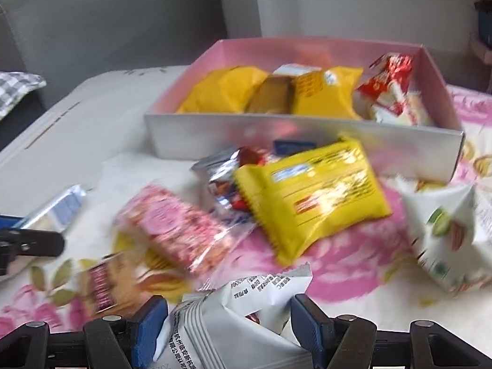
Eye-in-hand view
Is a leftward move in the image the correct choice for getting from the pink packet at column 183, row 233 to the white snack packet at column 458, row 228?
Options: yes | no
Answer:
no
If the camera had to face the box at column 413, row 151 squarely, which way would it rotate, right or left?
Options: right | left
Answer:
right
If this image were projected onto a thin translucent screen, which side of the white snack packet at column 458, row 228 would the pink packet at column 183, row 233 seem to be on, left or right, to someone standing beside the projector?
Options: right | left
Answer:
left
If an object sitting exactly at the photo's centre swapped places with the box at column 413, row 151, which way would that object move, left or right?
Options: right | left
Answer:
right
